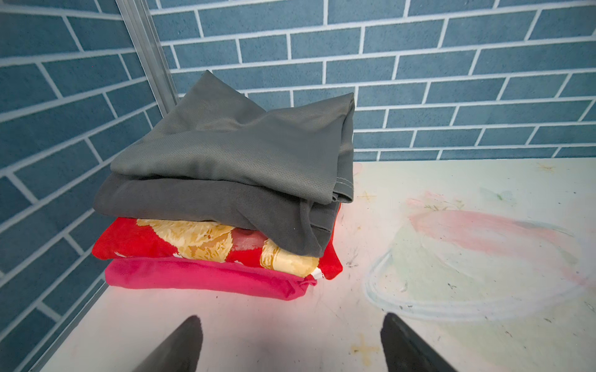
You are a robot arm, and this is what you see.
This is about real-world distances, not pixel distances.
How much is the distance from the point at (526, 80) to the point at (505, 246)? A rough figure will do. Approx. 12 in.
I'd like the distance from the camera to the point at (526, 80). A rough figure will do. Approx. 14 in.
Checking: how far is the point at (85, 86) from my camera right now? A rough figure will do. Approx. 12 in.
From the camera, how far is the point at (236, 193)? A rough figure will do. Approx. 7 in.
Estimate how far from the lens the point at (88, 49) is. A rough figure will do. Approx. 12 in.
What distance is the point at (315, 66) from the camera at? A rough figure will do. Approx. 14 in.
